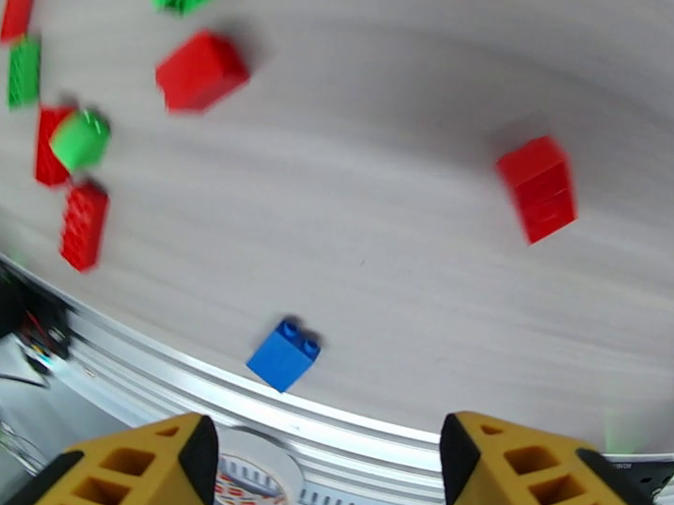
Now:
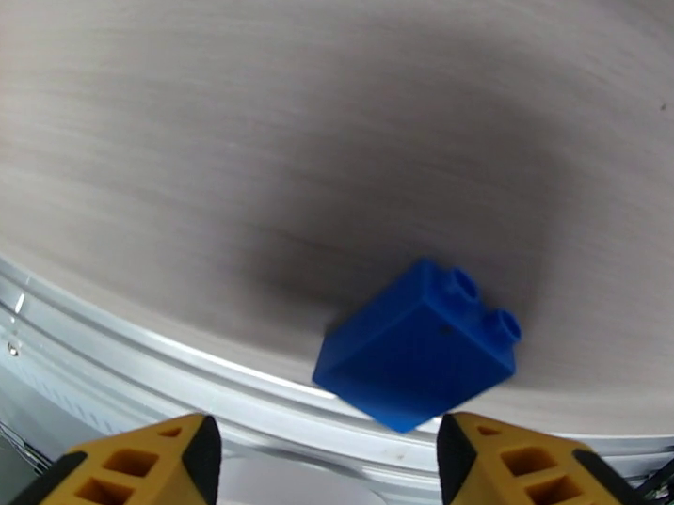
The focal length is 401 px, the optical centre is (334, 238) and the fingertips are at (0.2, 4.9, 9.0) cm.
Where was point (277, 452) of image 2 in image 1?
[242, 428]
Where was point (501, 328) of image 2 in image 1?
[308, 347]
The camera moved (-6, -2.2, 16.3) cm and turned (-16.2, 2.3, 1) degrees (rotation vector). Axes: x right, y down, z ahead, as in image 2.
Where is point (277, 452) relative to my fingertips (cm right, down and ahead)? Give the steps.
In image 1: (242, 428)
Lens distortion: too large to triangulate
Depth ≈ 14.8 cm
Right of the camera ≈ -2.4 cm
Down from the camera ≈ 9.0 cm
From the fingertips = (right, down, depth) - fingertips = (-2.4, 9.0, 14.8) - (0.2, 4.9, 9.0) = (-2.6, 4.1, 5.8) cm
Between the fingers? no
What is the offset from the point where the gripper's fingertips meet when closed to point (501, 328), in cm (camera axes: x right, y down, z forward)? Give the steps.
In image 1: (308, 347)
Lens distortion: too large to triangulate
Depth ≈ 7.9 cm
Right of the camera ≈ 3.6 cm
Down from the camera ≈ 1.9 cm
From the fingertips = (right, down, depth) - fingertips = (3.6, 1.9, 7.9) - (0.2, 4.9, 9.0) = (3.4, -3.0, -1.1) cm
Between the fingers? no
